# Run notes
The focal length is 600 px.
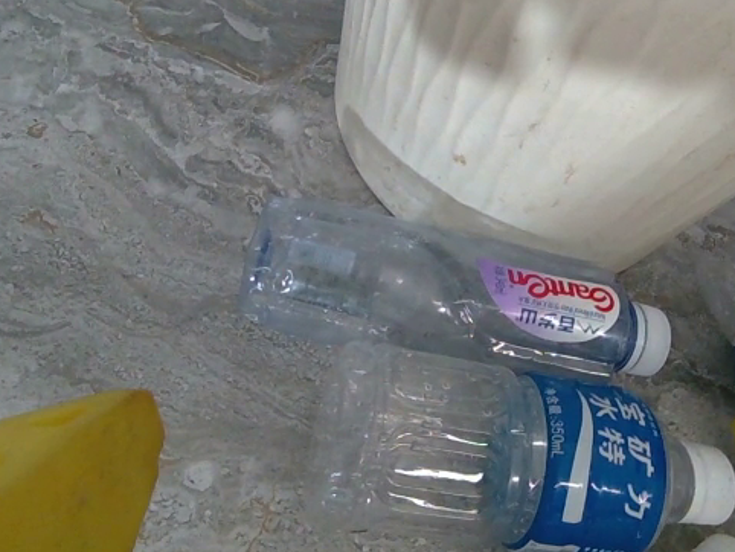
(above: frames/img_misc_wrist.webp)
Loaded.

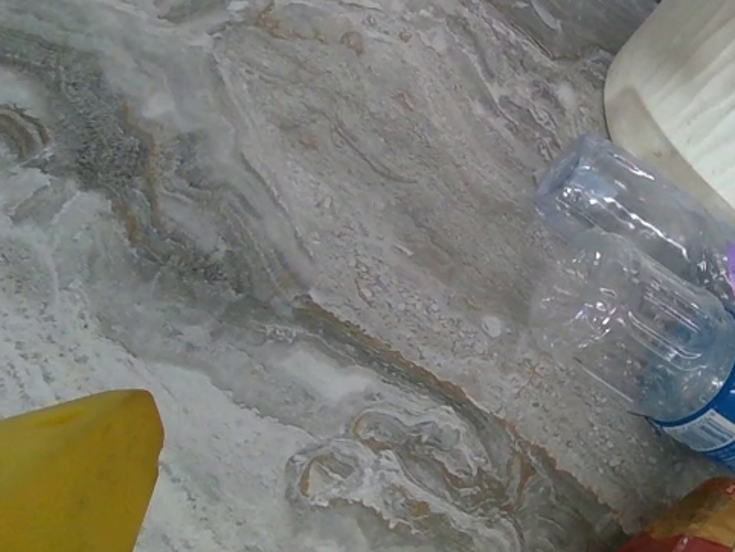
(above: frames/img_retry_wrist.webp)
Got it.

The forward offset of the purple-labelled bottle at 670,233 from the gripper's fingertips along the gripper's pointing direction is 18.4 centimeters.
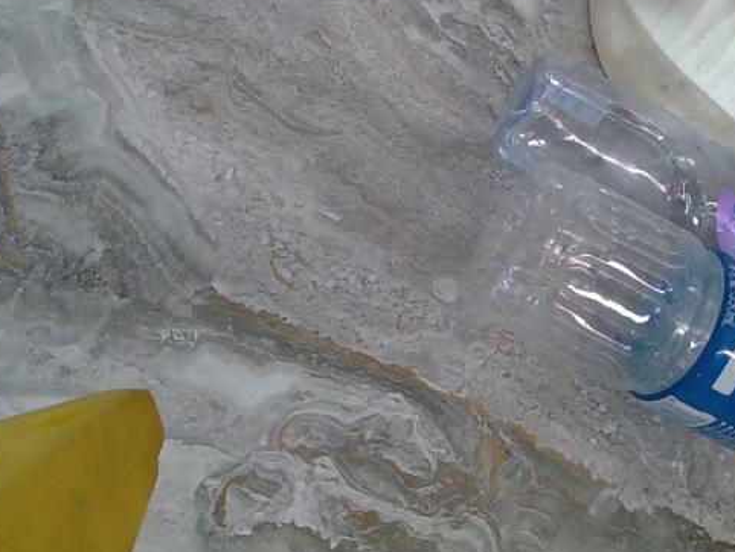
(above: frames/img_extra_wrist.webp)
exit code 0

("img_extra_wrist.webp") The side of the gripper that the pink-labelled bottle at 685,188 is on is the right.
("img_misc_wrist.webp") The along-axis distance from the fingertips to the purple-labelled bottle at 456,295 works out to 12.4 centimeters.
